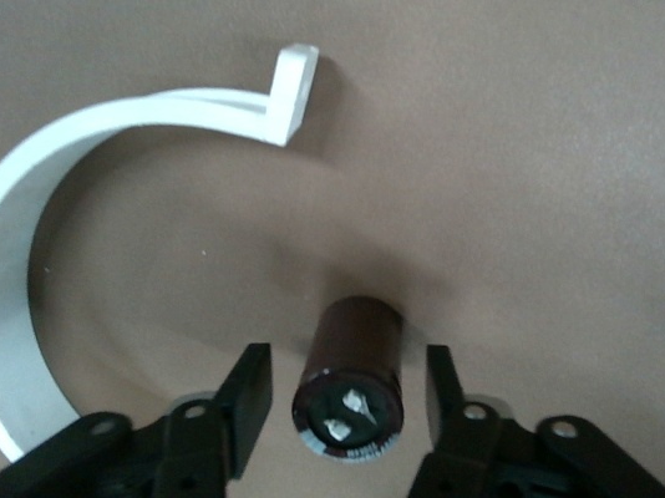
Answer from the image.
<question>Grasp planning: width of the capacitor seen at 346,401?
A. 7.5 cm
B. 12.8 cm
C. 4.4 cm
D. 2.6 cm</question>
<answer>D. 2.6 cm</answer>
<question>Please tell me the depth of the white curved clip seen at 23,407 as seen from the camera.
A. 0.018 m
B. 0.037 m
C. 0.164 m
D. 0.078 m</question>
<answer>C. 0.164 m</answer>
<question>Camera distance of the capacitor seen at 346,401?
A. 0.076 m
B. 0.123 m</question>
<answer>B. 0.123 m</answer>
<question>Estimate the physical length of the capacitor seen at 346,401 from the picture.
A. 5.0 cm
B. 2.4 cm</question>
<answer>A. 5.0 cm</answer>
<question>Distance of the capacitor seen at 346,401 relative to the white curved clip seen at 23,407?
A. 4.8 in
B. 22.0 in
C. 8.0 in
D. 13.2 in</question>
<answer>A. 4.8 in</answer>
